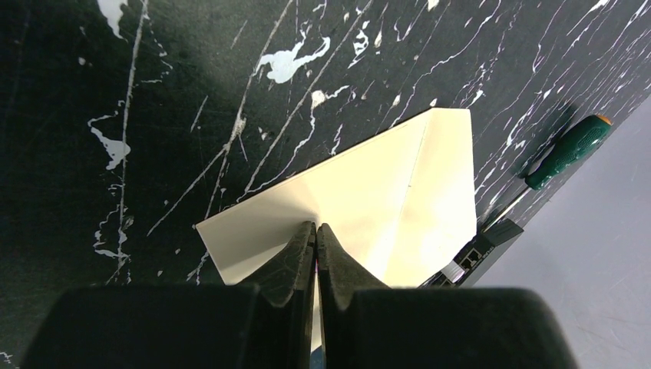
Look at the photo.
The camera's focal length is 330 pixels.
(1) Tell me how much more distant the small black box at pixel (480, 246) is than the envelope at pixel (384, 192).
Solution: 22.2 centimetres
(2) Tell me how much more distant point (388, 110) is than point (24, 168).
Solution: 6.2 centimetres
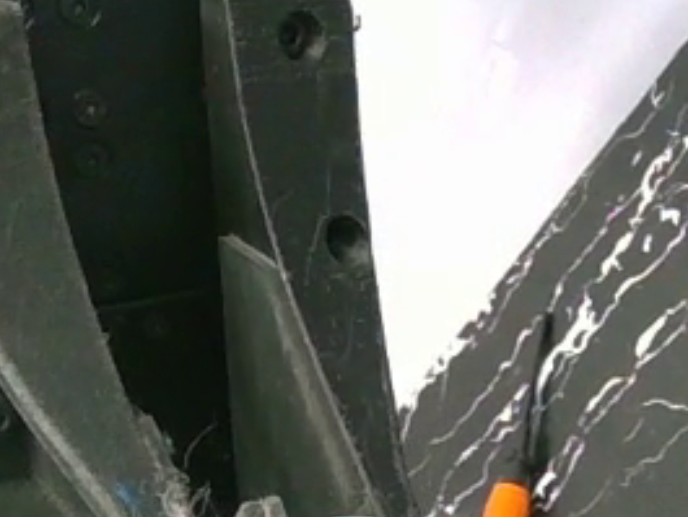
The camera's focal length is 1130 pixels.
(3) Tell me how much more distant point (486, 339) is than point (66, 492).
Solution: 55.8 centimetres
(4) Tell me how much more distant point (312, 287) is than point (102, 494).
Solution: 2.5 centimetres
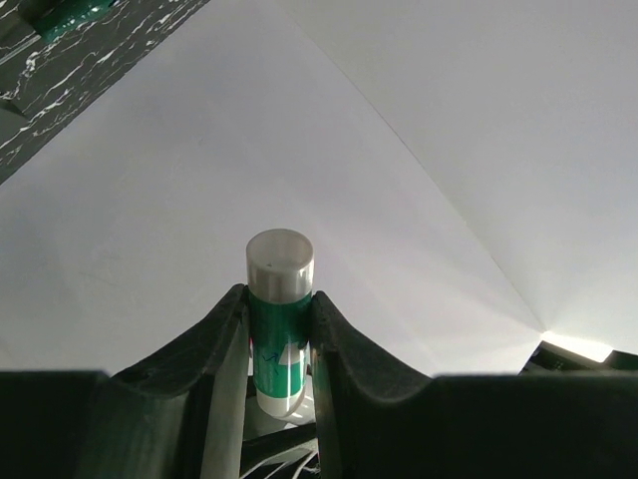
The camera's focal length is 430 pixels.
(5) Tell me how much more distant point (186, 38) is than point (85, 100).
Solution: 10.2 centimetres
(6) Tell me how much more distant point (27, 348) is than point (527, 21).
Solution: 21.6 centimetres
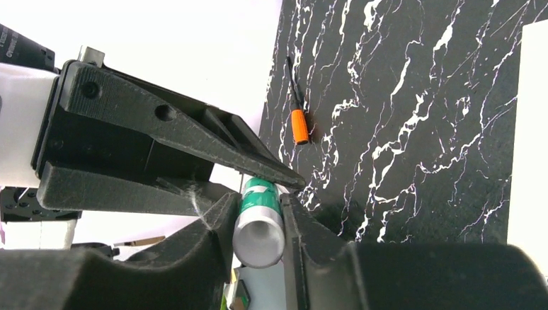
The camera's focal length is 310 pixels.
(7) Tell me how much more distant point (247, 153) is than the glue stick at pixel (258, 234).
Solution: 4.7 centimetres
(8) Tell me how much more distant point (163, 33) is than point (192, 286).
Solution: 53.8 centimetres
